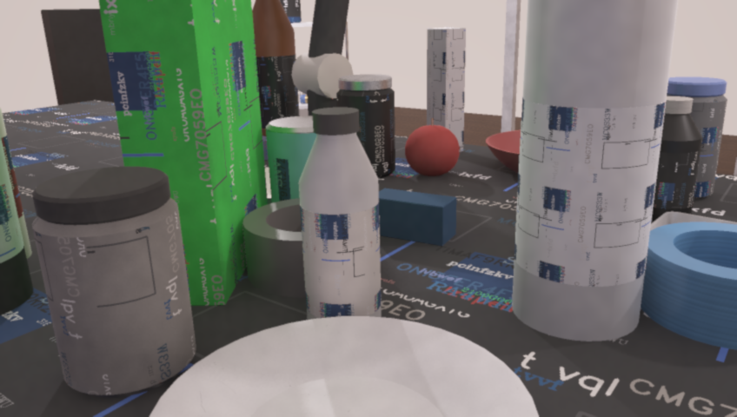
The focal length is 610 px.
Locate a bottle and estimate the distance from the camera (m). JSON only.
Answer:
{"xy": [340, 221], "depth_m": 0.389}

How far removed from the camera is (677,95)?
65.9 cm

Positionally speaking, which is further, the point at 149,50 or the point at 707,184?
the point at 707,184

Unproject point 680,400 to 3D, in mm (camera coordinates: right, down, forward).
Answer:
(175, 108, 343)

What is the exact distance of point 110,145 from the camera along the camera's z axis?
1.068 metres

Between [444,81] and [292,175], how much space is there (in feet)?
1.301

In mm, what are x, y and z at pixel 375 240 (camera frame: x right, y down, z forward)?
(4, 21, 408)

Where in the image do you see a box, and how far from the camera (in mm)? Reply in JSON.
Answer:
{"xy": [417, 216], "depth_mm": 578}

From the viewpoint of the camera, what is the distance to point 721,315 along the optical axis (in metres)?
0.390

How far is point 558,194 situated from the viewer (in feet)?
1.264

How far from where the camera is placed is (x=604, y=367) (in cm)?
37.7

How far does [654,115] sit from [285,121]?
353 millimetres

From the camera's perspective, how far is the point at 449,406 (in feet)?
1.096

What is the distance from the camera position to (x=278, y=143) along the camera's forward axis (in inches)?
22.93

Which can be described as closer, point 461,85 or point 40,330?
point 40,330

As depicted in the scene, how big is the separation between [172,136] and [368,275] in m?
0.169

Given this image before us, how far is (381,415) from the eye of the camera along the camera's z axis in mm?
332

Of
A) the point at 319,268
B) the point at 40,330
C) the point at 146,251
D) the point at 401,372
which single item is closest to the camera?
the point at 146,251

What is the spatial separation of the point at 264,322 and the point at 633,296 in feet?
0.837

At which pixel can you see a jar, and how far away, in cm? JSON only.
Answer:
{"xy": [115, 279], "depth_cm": 33.4}
